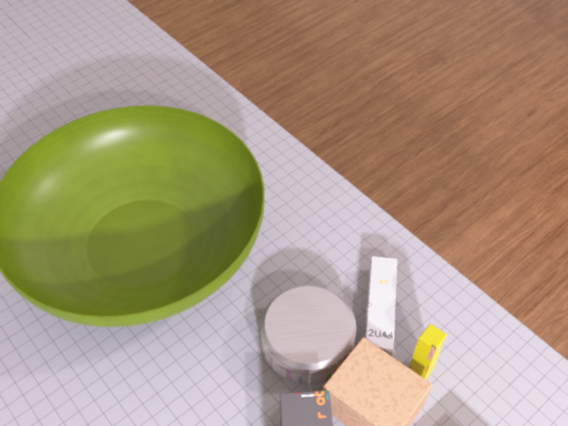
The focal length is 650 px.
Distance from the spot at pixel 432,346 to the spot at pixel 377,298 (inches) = 3.5
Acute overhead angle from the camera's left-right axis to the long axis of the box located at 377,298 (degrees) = 82
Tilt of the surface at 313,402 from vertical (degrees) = 90
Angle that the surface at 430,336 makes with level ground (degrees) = 0
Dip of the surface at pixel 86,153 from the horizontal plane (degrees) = 48
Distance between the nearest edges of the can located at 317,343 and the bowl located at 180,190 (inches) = 1.6
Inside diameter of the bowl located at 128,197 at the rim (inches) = 10.0
